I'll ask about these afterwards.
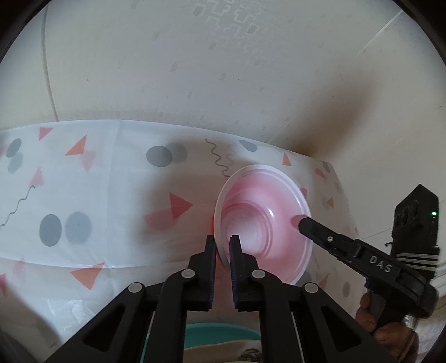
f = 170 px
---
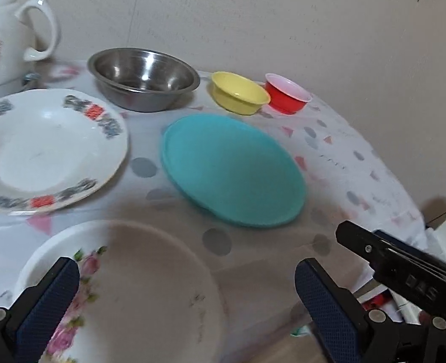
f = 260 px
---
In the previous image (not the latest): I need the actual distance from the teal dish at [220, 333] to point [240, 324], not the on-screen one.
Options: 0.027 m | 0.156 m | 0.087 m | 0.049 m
0.027 m
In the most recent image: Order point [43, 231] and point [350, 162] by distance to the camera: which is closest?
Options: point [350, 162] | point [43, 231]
point [43, 231]
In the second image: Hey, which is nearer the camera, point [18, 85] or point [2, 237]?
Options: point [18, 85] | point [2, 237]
point [2, 237]
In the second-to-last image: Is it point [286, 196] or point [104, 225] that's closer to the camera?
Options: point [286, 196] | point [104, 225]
point [104, 225]
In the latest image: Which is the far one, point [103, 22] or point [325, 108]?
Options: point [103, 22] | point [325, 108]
point [325, 108]
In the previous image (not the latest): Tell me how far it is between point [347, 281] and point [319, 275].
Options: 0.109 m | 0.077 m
0.109 m
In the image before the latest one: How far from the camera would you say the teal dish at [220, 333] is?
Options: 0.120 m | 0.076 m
0.120 m
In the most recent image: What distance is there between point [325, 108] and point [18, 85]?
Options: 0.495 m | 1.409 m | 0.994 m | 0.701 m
0.701 m
